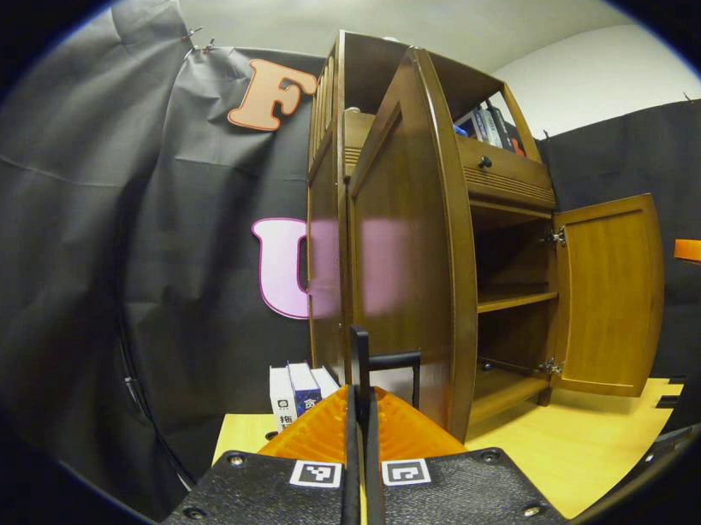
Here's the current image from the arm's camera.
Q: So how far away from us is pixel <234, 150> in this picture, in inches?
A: 24.5 in.
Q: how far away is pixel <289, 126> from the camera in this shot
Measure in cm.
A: 71.4 cm.
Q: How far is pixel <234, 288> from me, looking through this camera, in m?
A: 0.620 m.
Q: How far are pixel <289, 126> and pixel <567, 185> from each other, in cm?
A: 147.5 cm.
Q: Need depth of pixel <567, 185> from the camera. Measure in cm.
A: 113.3 cm.
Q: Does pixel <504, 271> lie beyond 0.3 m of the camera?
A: Yes.
